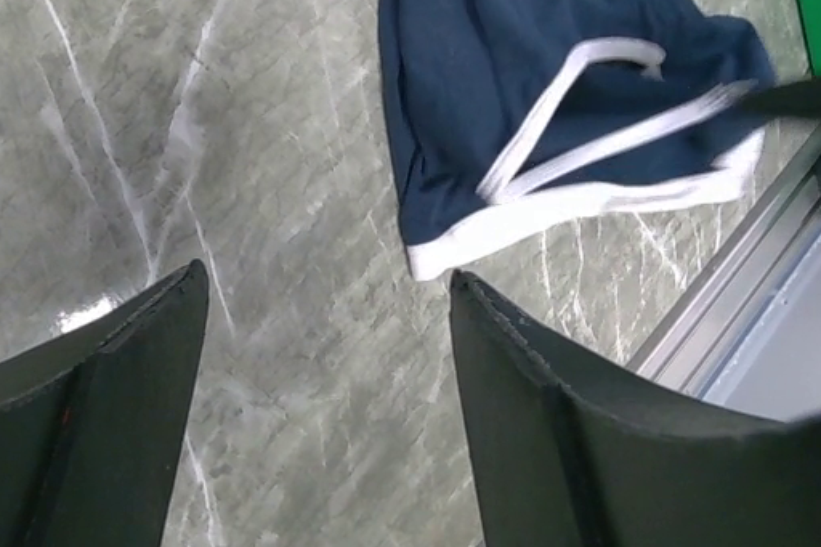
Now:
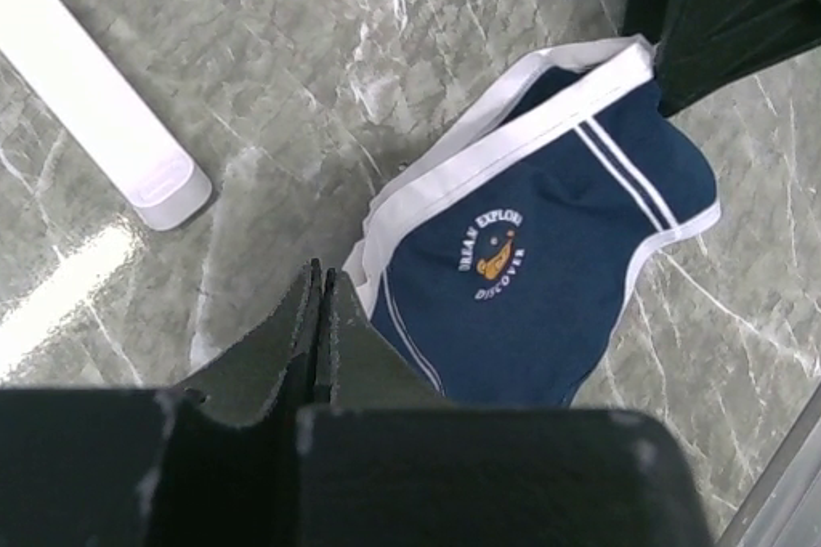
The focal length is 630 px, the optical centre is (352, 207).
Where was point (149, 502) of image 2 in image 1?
on the gripper
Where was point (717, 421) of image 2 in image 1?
[611, 310]
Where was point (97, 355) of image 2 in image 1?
[62, 97]
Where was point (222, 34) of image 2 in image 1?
out of view
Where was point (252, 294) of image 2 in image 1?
[249, 77]
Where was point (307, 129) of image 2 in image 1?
out of view
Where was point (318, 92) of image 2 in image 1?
out of view
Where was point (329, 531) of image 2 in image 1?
on the gripper
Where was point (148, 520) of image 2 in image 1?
on the gripper
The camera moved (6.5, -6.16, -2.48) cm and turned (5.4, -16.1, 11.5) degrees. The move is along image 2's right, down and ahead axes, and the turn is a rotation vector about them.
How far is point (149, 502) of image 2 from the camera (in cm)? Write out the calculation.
Same point in image 1: it moves with the camera, so can't triangulate
Depth by eye ~ 3.5 cm
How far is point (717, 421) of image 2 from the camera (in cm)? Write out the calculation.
Same point in image 1: (611, 310)
Lens distortion: small
With the camera's turn undone = (611, 310) rotated by (-5.4, 16.1, -11.5) degrees = (886, 312)
Parallax in x = 886 - 717 = 169 px
Pixels from centre = 886 - 352 = 534 px
Depth = (focal length * move right - pixels from centre * move ahead) / parallax = (630 * 6.5 - 534 * (-2.48)) / 169 = (4095 - (-1324.32)) / 169 = 5419.32 / 169 = 32.1 cm
